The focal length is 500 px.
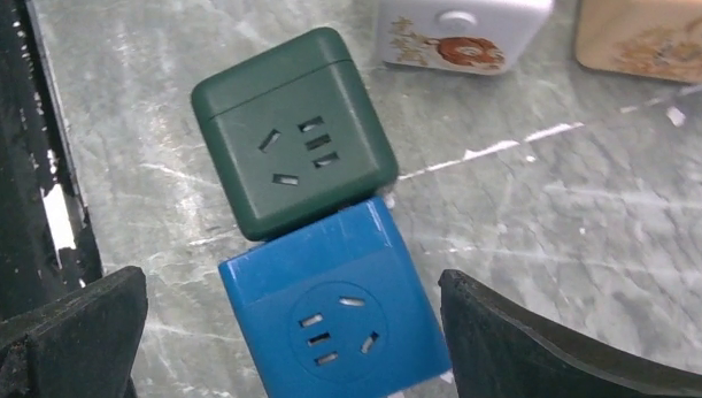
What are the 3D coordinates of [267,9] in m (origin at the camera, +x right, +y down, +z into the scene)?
(-0.038, -0.085, 0.224)

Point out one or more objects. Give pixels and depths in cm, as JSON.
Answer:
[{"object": "loose blue cube", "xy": [332, 314], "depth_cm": 15.4}, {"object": "green cube", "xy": [293, 135], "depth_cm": 16.1}, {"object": "tabletop", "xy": [617, 231], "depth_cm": 21.4}]

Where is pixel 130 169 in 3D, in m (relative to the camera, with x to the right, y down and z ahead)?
(-0.101, -0.013, 0.220)

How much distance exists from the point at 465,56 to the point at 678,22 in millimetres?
68

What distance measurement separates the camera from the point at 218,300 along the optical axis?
214 mm

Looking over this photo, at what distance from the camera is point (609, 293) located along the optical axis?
0.696ft

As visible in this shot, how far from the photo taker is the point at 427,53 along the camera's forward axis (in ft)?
0.66

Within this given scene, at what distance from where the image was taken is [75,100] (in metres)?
0.22

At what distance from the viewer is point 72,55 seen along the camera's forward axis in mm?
224

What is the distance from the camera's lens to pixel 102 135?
221 mm

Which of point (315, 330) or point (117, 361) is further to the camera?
point (315, 330)

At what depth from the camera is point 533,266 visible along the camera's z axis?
21.4cm

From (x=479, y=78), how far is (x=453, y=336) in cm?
12.5

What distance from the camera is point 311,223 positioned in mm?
164

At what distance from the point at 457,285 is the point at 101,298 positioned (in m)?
0.09

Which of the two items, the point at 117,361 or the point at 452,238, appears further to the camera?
the point at 452,238

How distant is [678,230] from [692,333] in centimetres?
4.2

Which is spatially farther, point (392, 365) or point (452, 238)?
point (452, 238)
